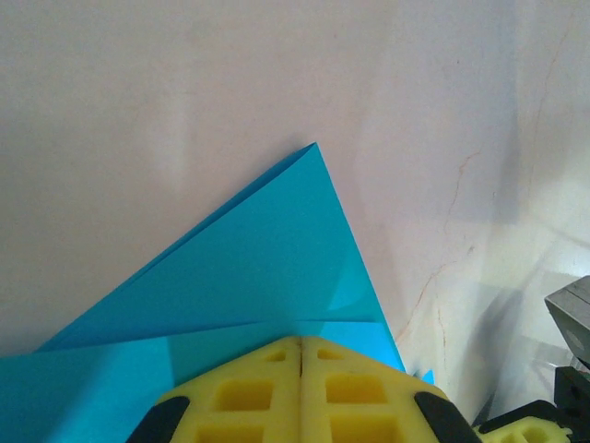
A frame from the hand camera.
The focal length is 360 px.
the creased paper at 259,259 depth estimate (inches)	3.3
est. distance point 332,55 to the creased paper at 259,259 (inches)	2.3
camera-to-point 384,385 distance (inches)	2.6
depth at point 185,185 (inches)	2.9
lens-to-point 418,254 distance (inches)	5.4
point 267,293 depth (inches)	3.3
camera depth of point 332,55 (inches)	3.9
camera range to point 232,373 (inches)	2.8
